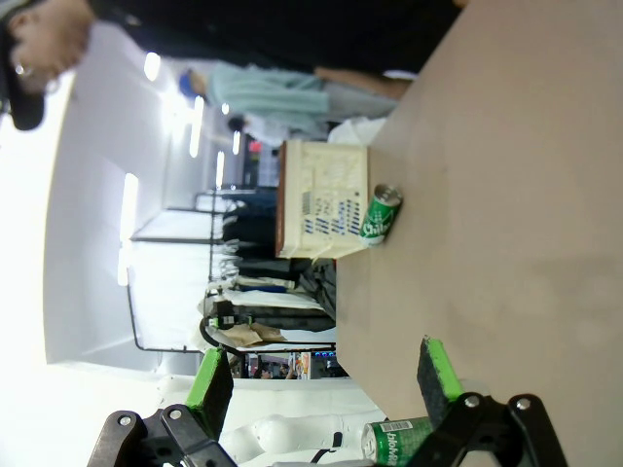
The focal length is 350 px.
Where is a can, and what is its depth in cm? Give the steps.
Pixel: (384, 208)
Edges: (367, 212), (393, 221)
Apparent span = √((393 − 367)² + (221 − 212)²) = 28 px
Real span ≈ 5.1 cm
Distance from the camera = focal length × real span / apparent span = 350 × 5.1 / 28 = 63.7 cm
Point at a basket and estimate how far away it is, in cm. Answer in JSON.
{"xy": [323, 187], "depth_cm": 81.1}
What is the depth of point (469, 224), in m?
0.40
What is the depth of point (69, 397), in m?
1.59
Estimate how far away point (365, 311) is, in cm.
83.5
